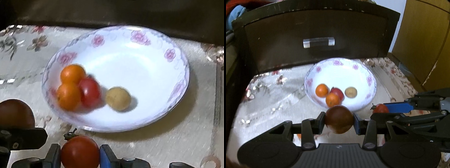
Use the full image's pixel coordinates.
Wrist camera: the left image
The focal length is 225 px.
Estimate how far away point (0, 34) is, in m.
0.447
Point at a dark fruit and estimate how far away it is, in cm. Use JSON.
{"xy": [12, 113], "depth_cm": 17.5}
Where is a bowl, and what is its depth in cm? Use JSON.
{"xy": [141, 51], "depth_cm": 30.7}
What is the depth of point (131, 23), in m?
0.339
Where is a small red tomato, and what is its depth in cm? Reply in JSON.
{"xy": [80, 156], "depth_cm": 13.1}
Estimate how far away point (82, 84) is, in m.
0.259
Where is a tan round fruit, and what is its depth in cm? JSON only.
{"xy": [119, 98], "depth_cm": 24.2}
